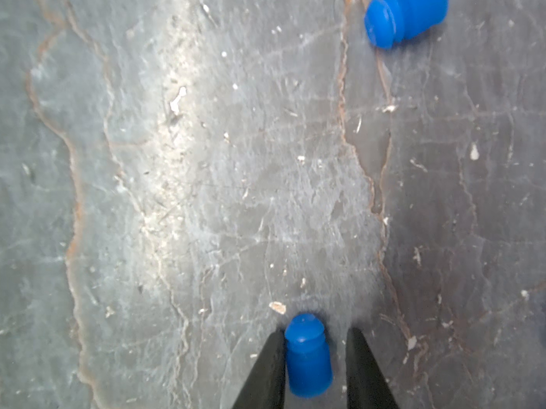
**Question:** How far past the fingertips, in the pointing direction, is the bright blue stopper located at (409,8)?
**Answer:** That'd be 2.7cm.

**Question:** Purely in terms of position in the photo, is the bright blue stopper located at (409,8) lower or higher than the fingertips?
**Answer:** In the photo, the bright blue stopper located at (409,8) appears higher than the fingertips.

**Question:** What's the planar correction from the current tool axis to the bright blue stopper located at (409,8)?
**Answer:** The gripper should go 2.7cm right and 10.2cm up.

